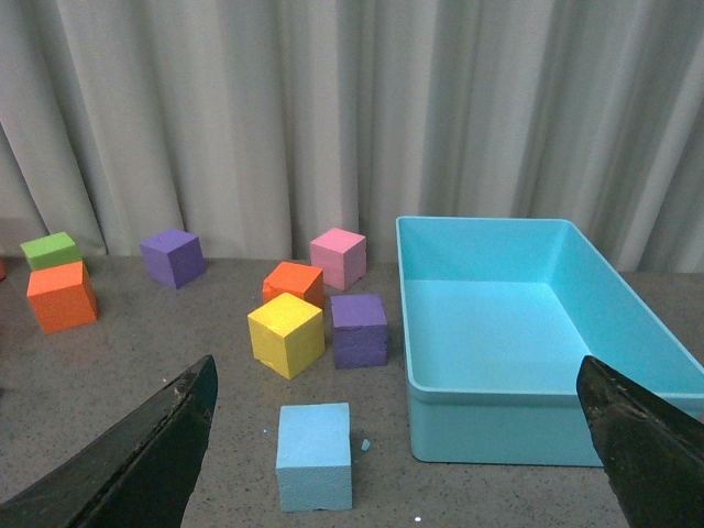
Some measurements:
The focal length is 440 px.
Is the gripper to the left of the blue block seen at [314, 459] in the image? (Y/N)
N
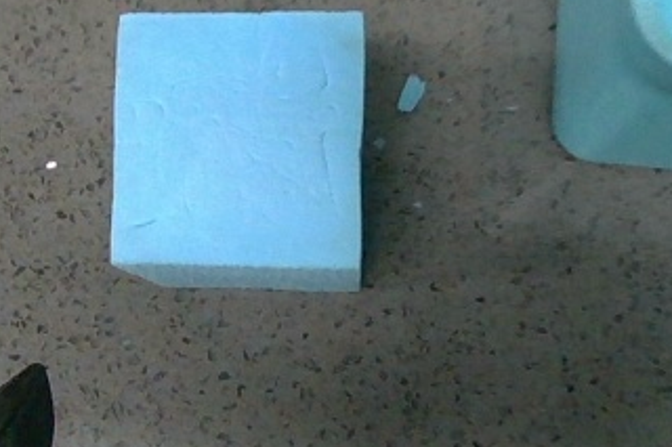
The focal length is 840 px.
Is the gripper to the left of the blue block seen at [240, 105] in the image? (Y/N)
N
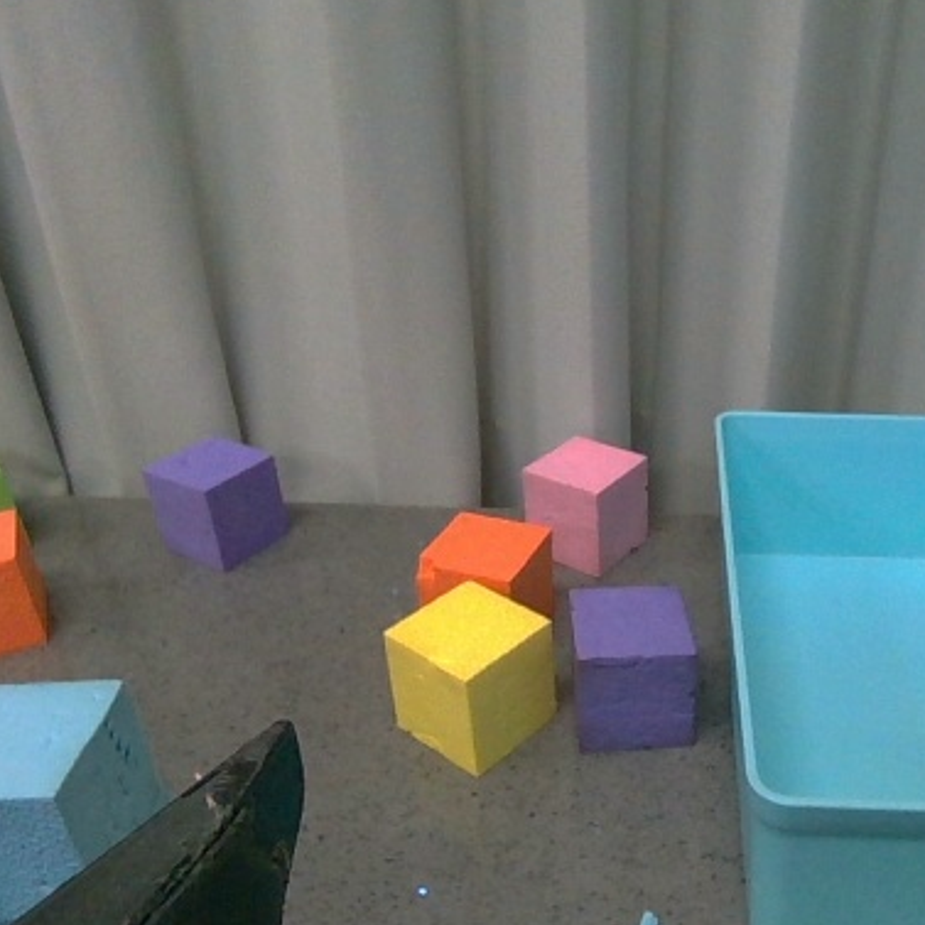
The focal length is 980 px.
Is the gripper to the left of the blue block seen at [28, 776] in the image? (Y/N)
N
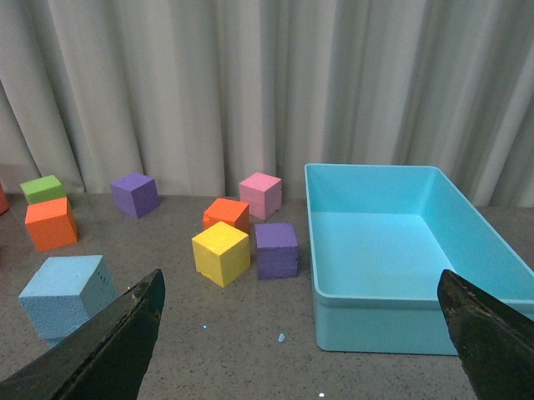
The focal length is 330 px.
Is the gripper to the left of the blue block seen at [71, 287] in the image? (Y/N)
N
